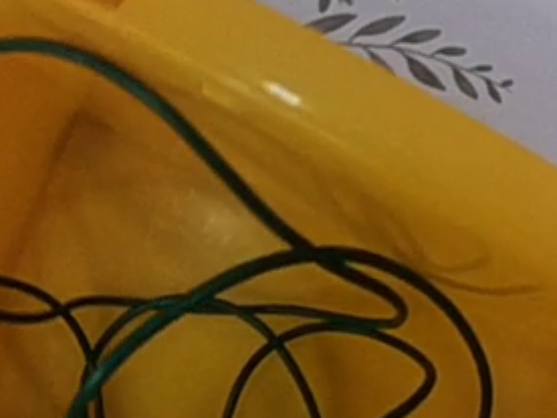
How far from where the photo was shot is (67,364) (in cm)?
13.9

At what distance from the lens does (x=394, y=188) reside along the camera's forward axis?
0.221ft

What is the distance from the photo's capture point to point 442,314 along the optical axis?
0.135 m

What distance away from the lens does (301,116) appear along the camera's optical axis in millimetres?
67

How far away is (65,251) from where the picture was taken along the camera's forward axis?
0.461 ft

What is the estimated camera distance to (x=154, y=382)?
0.450 feet

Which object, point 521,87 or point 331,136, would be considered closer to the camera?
point 331,136

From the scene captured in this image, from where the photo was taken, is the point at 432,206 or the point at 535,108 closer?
the point at 432,206

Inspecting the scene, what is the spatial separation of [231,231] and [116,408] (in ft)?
0.145

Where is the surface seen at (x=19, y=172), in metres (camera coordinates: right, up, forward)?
(-0.052, 0.008, 0.132)

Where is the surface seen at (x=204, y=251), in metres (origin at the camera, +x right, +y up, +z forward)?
(-0.015, -0.008, 0.138)

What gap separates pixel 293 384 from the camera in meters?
0.136

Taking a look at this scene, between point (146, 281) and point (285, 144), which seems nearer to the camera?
point (285, 144)

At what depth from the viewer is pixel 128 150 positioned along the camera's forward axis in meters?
0.141

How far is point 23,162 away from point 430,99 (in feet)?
0.299

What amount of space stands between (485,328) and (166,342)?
65 mm

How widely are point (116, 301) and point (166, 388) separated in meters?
0.020

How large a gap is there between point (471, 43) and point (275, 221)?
0.209 ft

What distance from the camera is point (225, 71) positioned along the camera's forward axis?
2.68 inches

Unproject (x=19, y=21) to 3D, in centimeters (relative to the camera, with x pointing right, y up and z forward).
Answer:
(-3.2, 2.3, 7.9)

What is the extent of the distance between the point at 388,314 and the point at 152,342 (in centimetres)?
4.8
